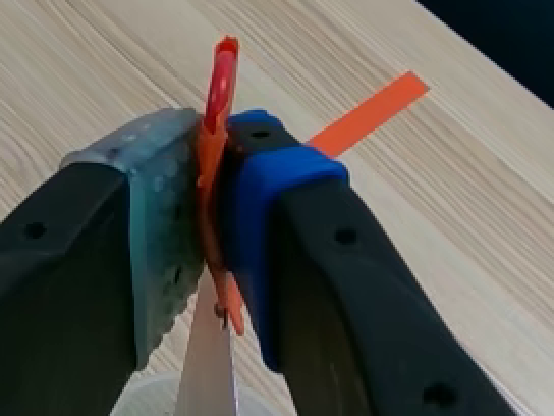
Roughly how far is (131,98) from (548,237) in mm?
265

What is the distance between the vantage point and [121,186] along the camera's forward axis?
101 mm

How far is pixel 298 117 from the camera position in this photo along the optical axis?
0.495 m

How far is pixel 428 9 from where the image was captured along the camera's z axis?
24.02 inches

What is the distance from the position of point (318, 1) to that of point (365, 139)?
125 millimetres

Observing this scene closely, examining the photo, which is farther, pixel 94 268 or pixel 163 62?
pixel 163 62

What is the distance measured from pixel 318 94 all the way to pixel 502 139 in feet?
0.410

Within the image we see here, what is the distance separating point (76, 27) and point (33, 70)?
45 mm

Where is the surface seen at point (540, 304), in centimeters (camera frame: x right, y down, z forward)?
(14.9, 5.4, 45.7)

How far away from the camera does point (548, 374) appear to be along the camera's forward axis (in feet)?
1.423

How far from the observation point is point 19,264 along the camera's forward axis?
82 mm

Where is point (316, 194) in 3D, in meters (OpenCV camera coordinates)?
(0.005, -0.002, 0.097)

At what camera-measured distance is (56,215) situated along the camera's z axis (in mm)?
93

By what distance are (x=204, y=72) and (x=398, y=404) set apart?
0.450 metres

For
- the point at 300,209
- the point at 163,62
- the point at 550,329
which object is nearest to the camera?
the point at 300,209

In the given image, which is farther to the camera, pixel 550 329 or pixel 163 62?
pixel 163 62

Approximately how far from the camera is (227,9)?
535 millimetres

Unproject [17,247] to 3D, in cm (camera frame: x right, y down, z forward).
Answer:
(-2.8, 0.4, 8.7)

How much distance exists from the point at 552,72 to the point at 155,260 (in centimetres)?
51.6

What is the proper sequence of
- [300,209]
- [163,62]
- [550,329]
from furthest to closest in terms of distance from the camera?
[163,62], [550,329], [300,209]

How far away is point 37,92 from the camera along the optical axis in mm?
464

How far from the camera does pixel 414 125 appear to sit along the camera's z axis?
512mm

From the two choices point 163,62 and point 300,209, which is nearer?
point 300,209
